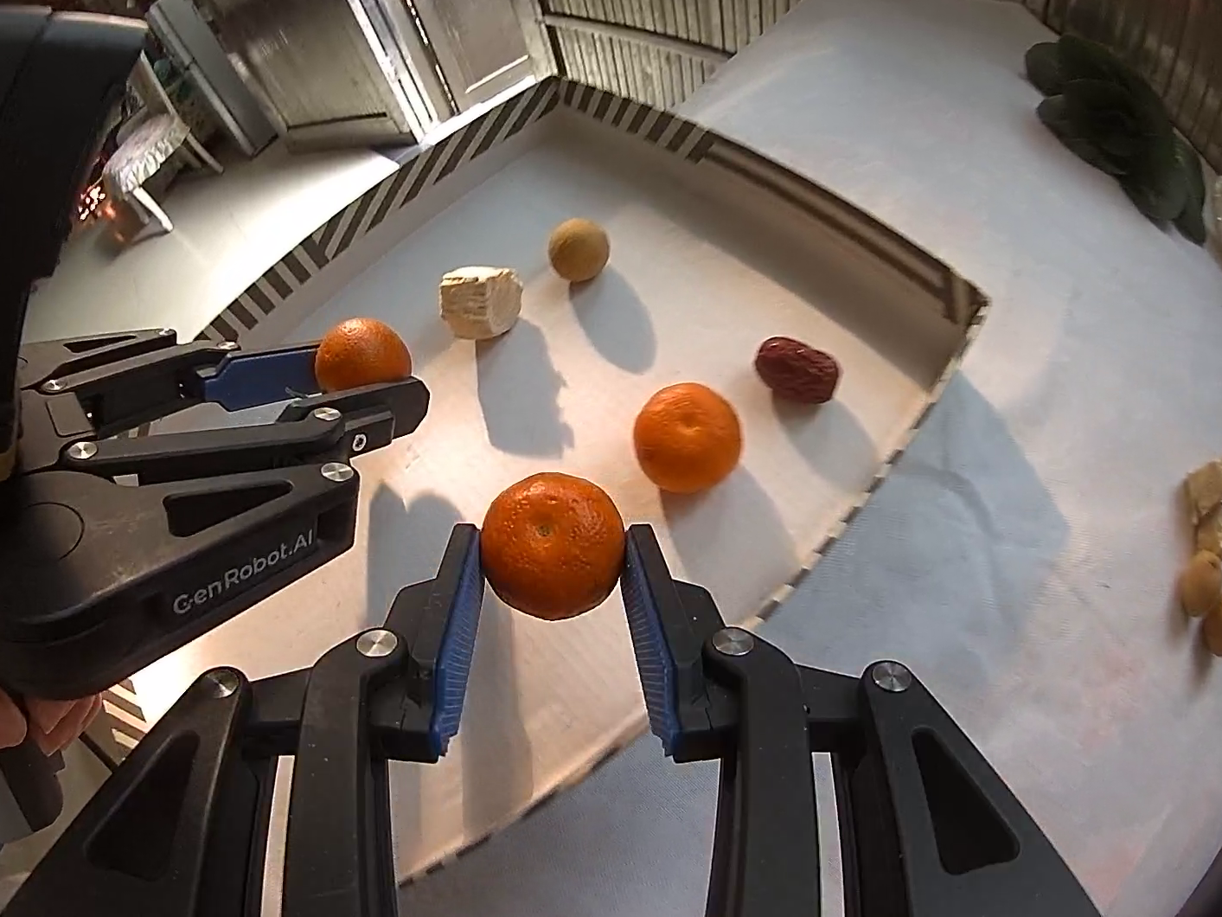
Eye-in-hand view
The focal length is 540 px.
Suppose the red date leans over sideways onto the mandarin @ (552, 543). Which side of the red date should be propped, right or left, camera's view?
left
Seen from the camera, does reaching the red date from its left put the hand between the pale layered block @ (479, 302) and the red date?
yes
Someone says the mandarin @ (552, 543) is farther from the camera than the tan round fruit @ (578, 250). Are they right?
no
